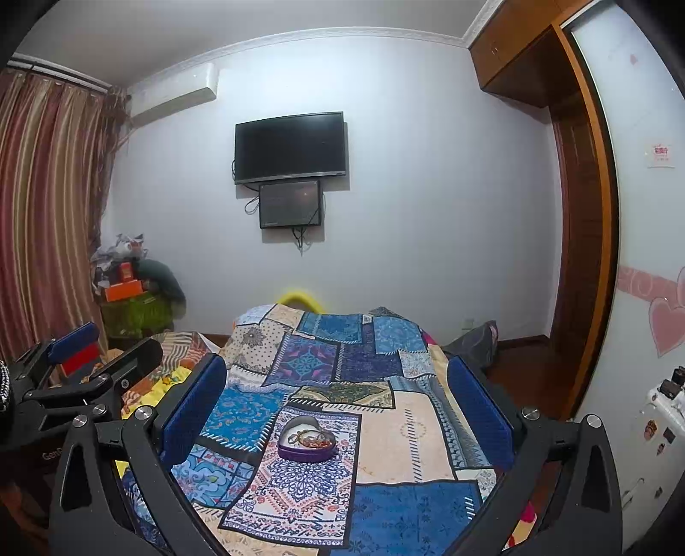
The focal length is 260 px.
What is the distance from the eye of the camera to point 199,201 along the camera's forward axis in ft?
5.477

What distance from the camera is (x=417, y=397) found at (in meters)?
0.573

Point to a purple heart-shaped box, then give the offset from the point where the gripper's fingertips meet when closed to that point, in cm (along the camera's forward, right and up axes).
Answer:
(306,439), offset (27.3, -4.9, -23.8)

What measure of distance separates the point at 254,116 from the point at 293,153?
467 millimetres

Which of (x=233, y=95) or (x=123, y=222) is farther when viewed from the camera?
(x=123, y=222)

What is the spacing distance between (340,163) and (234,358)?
1.258 metres

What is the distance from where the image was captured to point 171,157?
1603mm

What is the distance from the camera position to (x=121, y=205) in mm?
1696

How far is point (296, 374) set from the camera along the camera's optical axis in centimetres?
76.8

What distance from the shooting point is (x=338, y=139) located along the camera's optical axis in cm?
147.2

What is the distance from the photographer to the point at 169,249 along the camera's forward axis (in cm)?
175.2

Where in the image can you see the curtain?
[39, 214]

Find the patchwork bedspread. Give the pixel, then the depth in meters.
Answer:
(411,432), 0.446 meters

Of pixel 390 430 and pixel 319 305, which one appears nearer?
pixel 390 430

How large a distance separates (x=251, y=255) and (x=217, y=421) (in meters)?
1.400

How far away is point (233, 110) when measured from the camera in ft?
4.971

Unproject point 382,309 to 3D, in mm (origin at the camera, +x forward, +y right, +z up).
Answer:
(1113, 204, -111)

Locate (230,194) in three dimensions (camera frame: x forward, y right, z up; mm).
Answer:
(1653, -714, 610)

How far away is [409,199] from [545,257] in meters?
1.240

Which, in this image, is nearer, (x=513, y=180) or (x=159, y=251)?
(x=513, y=180)
